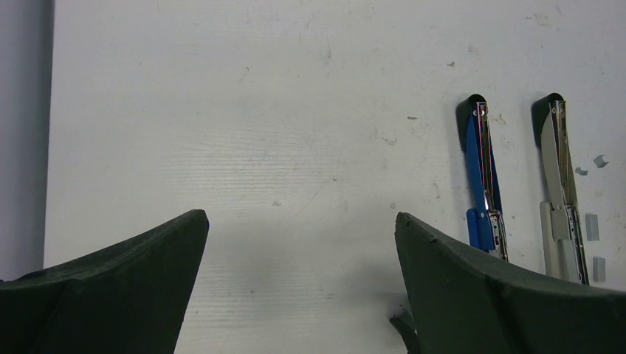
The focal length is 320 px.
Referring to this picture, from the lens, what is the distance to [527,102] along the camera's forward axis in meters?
0.423

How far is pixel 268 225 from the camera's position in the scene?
1.154ft

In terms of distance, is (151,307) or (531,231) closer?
(151,307)

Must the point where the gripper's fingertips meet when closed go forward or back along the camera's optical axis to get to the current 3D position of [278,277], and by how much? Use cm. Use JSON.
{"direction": "forward", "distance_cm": 20.1}

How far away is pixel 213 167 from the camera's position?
345mm

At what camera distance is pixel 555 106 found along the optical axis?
39.6 centimetres

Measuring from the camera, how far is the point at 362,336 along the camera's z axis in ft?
1.190

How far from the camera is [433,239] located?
0.340ft

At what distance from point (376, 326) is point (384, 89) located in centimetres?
28.0

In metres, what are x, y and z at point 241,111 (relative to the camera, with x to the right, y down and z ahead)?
(-0.078, -0.077, 0.354)

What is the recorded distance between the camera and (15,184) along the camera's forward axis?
0.982 ft

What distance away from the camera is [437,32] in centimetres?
40.5

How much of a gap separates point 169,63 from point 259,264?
0.782 feet

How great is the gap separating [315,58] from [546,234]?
14.56 inches

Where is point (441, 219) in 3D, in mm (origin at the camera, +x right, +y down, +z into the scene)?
(160, 47, 390)

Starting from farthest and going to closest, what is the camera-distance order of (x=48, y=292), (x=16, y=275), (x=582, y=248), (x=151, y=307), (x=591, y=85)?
1. (x=591, y=85)
2. (x=582, y=248)
3. (x=16, y=275)
4. (x=151, y=307)
5. (x=48, y=292)

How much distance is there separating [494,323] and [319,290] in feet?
1.001

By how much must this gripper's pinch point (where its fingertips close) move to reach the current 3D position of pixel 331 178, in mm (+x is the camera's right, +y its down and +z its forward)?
(29, -20, 219)

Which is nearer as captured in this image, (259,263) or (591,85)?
(259,263)

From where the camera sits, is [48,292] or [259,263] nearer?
[48,292]

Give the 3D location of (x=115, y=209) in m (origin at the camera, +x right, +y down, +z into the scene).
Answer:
(-0.201, 0.029, 0.325)

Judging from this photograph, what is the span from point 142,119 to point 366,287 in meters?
0.308

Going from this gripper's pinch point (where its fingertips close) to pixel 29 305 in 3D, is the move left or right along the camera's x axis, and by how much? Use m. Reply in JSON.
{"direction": "left", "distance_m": 0.045}

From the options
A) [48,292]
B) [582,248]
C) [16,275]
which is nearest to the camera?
[48,292]

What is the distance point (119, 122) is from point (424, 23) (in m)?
0.377

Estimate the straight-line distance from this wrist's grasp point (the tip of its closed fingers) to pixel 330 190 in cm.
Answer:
21.9

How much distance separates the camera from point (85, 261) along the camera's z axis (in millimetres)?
85
